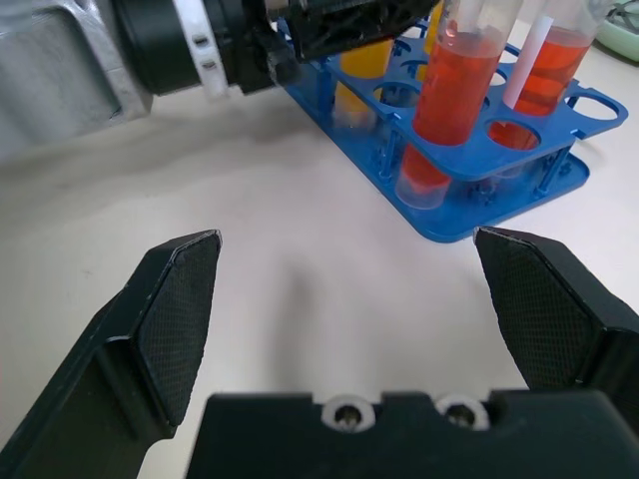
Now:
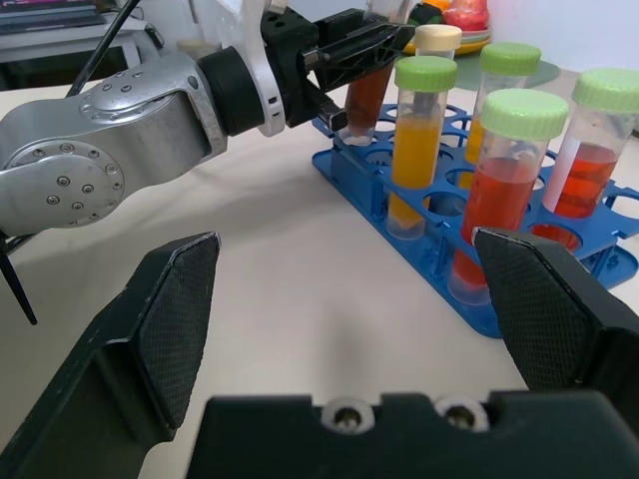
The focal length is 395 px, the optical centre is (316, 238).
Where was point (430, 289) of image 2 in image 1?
[377, 193]
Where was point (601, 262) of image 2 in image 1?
[553, 169]
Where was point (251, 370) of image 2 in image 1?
hidden
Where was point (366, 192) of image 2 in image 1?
[313, 85]
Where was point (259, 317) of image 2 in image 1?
[183, 219]
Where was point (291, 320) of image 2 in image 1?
[220, 222]
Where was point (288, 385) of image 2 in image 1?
hidden
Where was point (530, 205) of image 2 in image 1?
[489, 100]
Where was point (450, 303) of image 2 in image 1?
[397, 207]
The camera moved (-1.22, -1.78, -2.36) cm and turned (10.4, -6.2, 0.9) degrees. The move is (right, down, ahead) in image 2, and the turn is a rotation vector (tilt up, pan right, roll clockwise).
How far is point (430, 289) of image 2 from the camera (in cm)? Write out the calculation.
In image 1: (377, 193)
Lens distortion: small
With the camera's turn undone = (377, 193) rotated by (-10.4, 6.2, -0.9) degrees = (421, 263)
Disparity in y = 263 - 289 = -26 px
Pixels from centre = 263 - 238 = 25 px
Depth = (focal length · move down - pixels from centre · move ahead) / disparity = (395 · (-1.78) - 25 · (-2.36)) / (-26) = (-703.1 - (-59)) / (-26) = -644.1 / (-26) = 24.8 cm
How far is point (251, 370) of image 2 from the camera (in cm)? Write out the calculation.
In image 1: hidden, so can't triangulate
Estimated depth ≈ 19.7 cm
